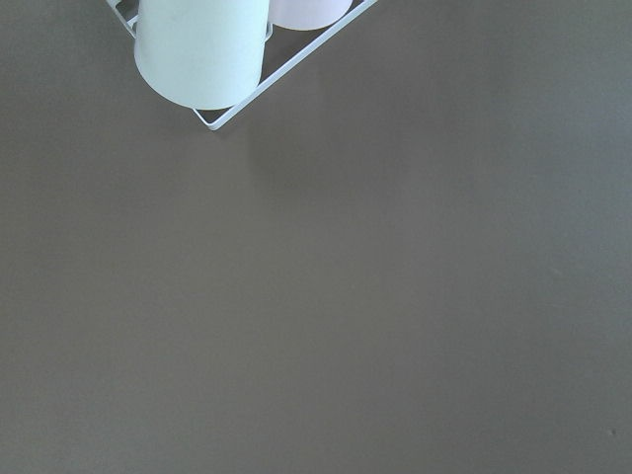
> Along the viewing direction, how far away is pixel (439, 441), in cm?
Maybe 36.4 cm.
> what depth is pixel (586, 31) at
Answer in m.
Pixel (586, 31) sits about 0.374 m away.
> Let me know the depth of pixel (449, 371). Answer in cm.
36.6 cm or so.
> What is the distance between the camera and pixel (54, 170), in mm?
Depth: 363 mm.
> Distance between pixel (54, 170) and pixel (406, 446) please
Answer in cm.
Estimated: 35.4 cm.
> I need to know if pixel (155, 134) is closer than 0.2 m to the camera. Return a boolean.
False
